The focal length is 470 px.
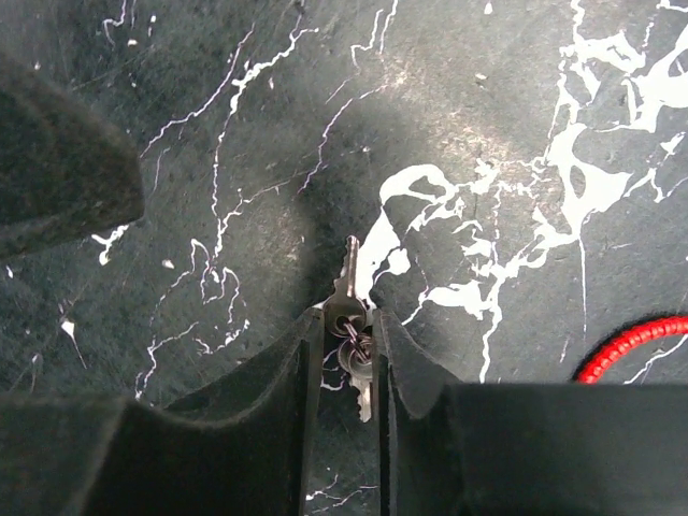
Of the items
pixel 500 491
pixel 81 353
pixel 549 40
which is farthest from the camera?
pixel 81 353

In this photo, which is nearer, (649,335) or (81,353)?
(649,335)

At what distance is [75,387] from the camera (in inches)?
6.55

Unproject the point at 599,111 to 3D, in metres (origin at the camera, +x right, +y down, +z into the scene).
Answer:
(0.075, -0.043, 0.132)

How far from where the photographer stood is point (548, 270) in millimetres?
144

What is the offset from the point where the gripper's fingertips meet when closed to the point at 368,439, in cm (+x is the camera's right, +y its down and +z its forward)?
(0.8, 4.5, 1.4)

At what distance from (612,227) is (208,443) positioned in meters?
0.137

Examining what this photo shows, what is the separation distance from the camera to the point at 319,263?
149mm

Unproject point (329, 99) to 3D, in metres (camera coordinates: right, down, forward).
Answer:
(-0.004, -0.046, 0.137)

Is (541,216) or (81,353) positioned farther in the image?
(81,353)

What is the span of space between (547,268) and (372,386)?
6.9 cm

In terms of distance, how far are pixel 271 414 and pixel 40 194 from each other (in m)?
0.045

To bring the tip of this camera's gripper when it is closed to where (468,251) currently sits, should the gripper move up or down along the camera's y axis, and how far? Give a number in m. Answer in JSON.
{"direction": "up", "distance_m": 0.021}

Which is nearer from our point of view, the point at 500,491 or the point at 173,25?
the point at 500,491

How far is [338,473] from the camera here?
0.551 feet

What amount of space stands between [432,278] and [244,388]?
0.082 metres

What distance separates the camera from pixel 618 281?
0.143 m

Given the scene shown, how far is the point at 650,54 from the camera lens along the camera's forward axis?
0.417 ft

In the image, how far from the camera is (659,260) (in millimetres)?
141

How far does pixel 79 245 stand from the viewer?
0.154 meters

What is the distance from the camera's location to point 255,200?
146 mm

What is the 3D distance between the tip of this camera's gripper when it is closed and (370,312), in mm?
9

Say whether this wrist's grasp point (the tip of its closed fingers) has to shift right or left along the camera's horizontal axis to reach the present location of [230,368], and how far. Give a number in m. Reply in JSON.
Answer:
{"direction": "left", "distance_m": 0.039}

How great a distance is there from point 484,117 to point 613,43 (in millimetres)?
41

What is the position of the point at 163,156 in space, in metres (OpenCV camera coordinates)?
(-0.054, -0.031, 0.145)

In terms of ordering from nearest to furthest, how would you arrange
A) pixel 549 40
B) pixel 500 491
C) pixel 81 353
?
pixel 500 491
pixel 549 40
pixel 81 353

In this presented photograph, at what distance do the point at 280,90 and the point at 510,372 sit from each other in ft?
0.380
